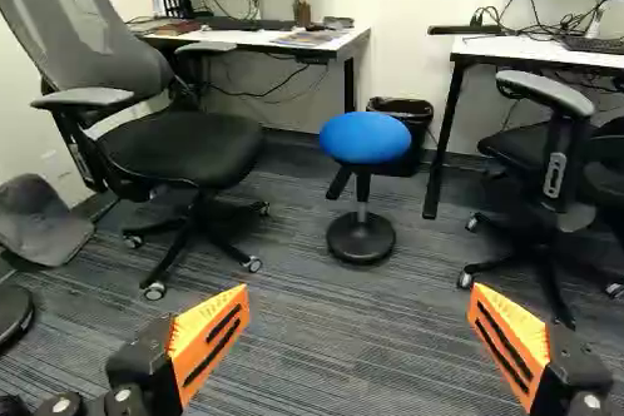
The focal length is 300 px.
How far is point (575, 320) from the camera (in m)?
1.124
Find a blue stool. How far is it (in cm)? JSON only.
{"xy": [362, 139], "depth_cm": 97.6}
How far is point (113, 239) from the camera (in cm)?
143.6
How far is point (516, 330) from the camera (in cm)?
13.2
